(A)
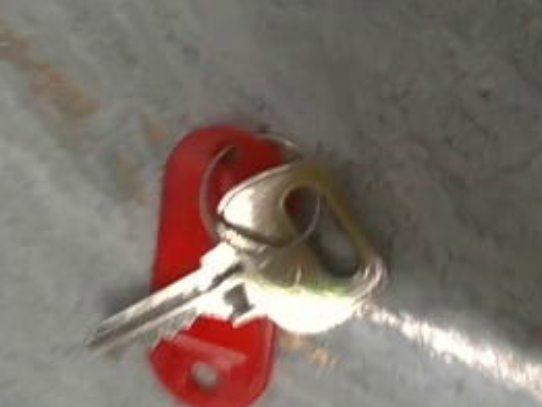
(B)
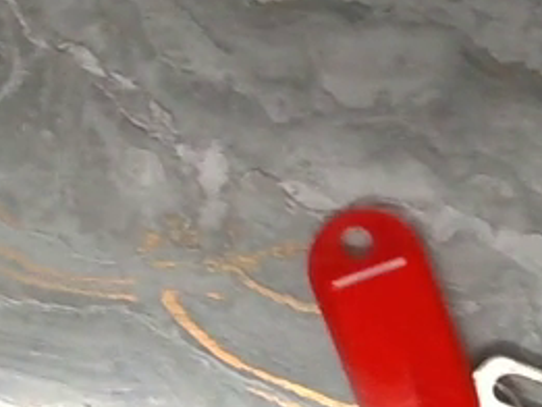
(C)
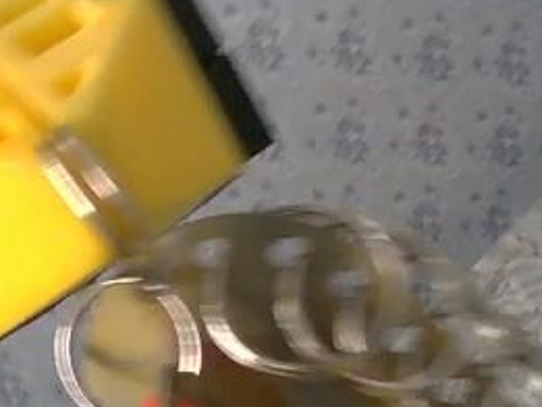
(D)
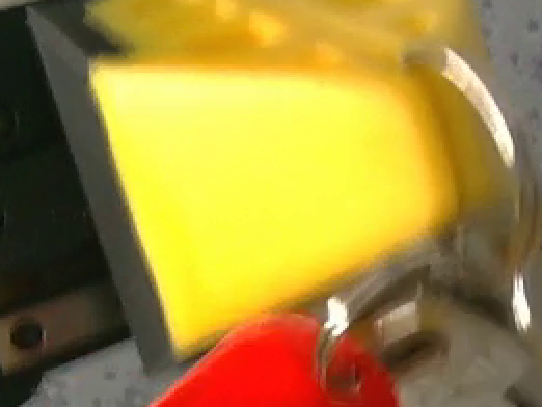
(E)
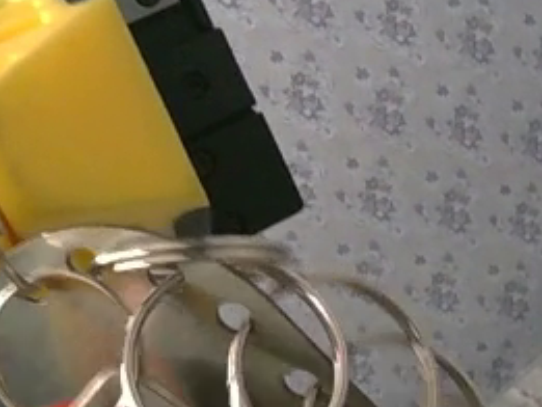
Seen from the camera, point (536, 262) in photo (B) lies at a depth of 14.9 cm.
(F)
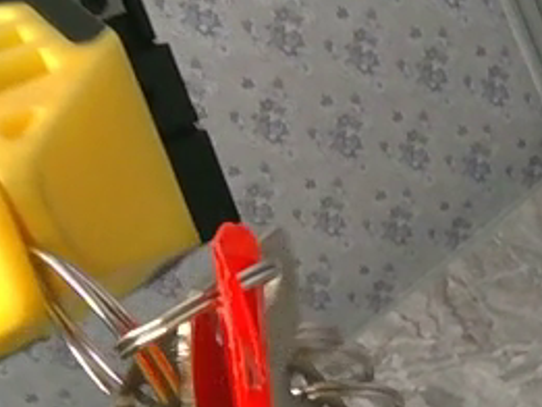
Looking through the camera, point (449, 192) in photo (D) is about 7.5 cm away.
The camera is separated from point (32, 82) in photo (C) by 10.3 cm.
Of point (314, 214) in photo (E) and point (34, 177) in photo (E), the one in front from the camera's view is point (34, 177) in photo (E).
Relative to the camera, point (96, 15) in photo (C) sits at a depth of 11.3 cm.
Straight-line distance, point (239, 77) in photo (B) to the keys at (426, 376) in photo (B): 6.5 cm.
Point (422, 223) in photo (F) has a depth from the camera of 91.0 cm.
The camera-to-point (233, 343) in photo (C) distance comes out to 10.3 cm.
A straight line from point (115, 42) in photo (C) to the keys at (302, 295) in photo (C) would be 4.1 cm long.
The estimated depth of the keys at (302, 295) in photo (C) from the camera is 10.5 cm.
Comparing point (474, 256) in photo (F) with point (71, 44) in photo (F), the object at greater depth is point (474, 256) in photo (F).
